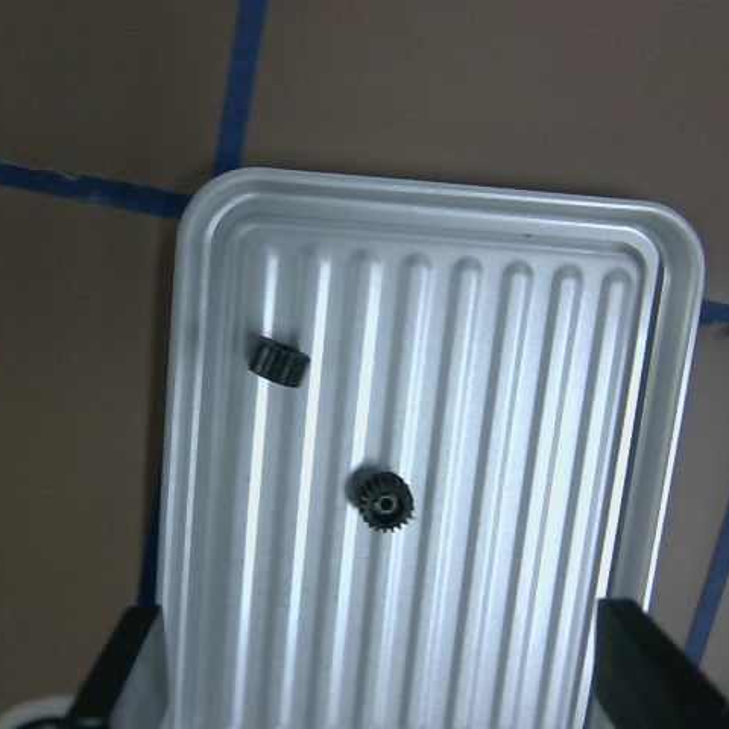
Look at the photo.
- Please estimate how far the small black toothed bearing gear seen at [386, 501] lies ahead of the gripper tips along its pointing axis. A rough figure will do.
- Approximately 11 cm.
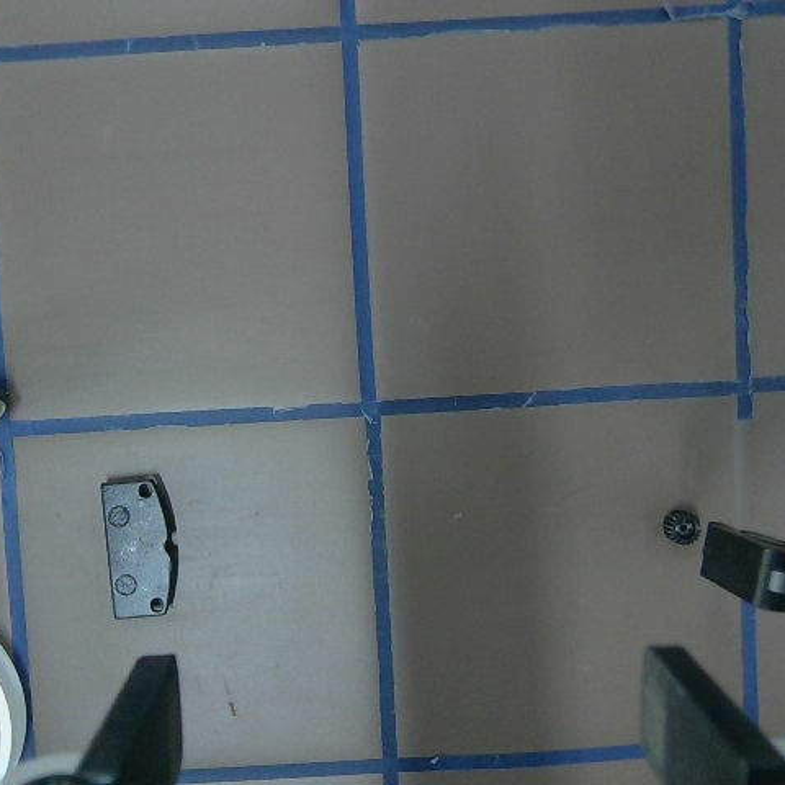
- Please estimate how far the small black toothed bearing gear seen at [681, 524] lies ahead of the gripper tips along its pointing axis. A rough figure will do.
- Approximately 33 cm.
